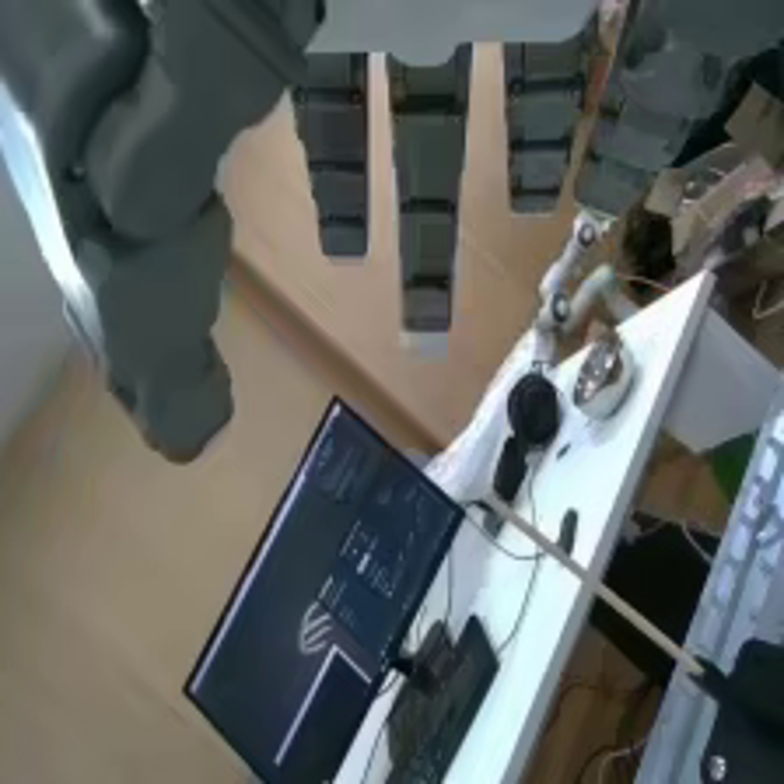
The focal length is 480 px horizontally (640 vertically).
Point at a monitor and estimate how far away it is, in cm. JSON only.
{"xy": [306, 642], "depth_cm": 95.8}
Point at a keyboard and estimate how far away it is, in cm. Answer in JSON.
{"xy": [428, 729], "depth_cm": 80.5}
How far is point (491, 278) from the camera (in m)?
2.794
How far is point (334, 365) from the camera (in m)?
2.775
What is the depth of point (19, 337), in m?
2.064
